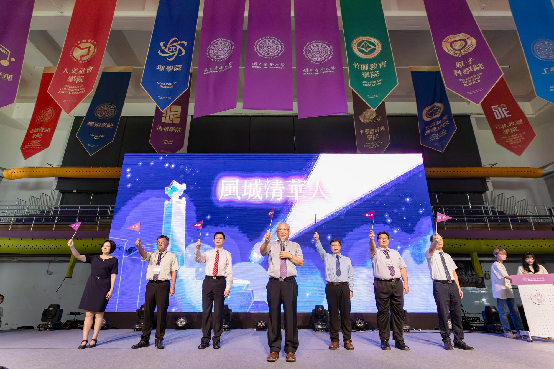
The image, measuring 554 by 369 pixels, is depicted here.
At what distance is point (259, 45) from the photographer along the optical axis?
487 centimetres

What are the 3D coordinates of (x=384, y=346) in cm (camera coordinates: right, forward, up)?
(140, 396, -212)

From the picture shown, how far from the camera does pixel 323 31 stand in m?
5.07

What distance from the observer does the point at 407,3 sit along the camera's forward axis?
24.9 feet

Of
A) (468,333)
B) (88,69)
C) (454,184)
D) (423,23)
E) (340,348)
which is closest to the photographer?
(340,348)

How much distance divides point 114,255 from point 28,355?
303 centimetres

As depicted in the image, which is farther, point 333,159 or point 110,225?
point 110,225

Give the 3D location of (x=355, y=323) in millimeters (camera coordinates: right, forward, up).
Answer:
(1529, 5926, -2710)

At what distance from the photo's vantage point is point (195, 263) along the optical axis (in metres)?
6.47

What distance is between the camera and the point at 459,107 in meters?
12.1

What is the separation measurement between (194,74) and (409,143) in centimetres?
814

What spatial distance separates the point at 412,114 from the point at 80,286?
1342 cm

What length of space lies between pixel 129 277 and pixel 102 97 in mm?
4542

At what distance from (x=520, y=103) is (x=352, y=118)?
22.8 ft

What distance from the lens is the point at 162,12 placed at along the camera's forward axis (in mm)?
5184

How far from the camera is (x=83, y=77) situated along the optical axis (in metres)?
4.71

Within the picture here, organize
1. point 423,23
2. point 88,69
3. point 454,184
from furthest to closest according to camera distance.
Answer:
point 454,184, point 423,23, point 88,69

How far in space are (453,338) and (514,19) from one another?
210 inches

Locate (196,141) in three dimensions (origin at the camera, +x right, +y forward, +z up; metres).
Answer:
(-3.02, 11.33, 1.62)

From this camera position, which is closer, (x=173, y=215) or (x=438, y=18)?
(x=438, y=18)

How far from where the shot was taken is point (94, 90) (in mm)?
11242

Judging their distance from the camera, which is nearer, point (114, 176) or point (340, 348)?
point (340, 348)

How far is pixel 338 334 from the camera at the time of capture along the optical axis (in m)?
4.05
